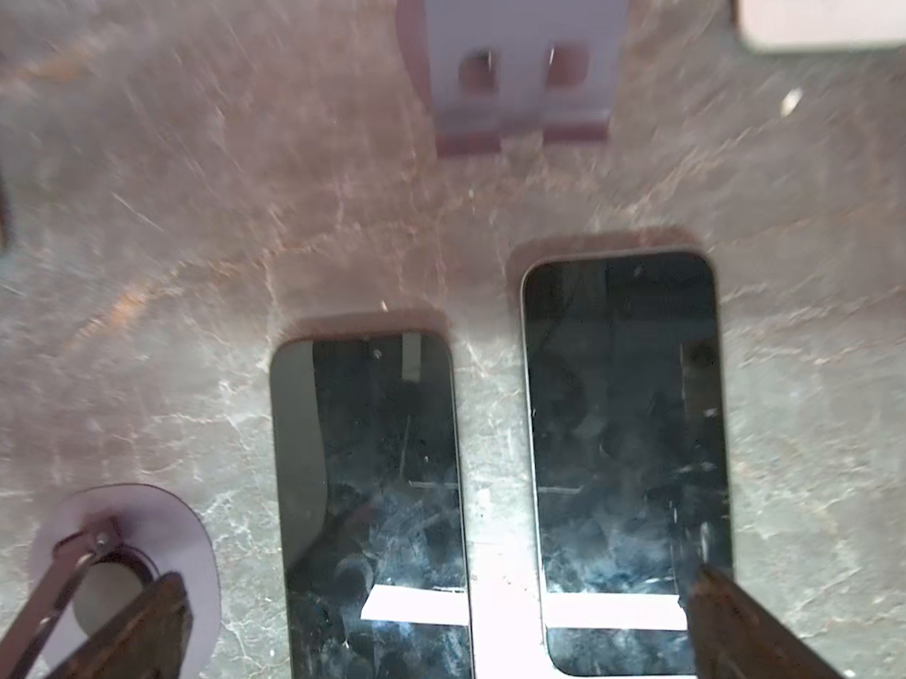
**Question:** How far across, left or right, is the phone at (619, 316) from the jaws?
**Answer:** Maybe 6.7 cm right.

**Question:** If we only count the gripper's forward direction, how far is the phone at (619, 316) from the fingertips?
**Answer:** 10.1 cm more.

